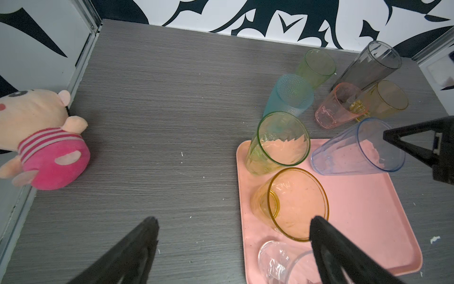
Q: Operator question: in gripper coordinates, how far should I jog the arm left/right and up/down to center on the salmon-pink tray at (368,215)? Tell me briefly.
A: Move 0.307 metres right and 0.221 metres down.
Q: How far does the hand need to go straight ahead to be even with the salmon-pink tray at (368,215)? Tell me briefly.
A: 0.178 metres forward.
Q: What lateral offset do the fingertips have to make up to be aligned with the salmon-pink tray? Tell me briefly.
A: 0.307 metres right or so.
